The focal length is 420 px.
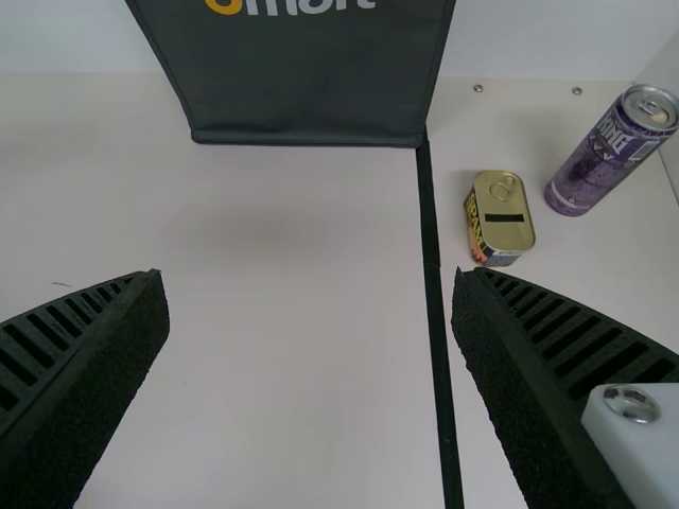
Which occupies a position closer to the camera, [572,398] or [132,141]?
[572,398]

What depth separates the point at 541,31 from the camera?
1.735 ft

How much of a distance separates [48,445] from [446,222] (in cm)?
46.8

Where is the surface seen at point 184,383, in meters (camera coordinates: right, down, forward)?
(-0.156, 0.129, 0.414)

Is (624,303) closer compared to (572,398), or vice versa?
(572,398)

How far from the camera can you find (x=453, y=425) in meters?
0.40

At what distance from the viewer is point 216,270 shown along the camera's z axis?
0.46 metres

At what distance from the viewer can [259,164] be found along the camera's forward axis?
1.721 ft

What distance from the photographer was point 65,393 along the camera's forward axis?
0.07 metres

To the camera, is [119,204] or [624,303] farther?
[119,204]

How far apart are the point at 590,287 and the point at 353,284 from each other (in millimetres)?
266

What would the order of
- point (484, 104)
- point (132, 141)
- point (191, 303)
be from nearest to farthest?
point (191, 303), point (132, 141), point (484, 104)

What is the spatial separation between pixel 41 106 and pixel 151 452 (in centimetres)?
48.2

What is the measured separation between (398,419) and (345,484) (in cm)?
7.6

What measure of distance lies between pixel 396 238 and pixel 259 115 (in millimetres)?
220

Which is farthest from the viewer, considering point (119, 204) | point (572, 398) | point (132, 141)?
point (132, 141)

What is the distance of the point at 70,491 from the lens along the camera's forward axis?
70mm

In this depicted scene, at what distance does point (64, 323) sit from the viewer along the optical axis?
8.6 centimetres

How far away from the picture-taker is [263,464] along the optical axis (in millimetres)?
384

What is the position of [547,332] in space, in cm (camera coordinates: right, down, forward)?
(4.3, 1.6, 8.5)

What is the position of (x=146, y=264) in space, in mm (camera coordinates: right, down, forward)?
(-218, 12, 467)

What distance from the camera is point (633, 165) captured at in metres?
0.41
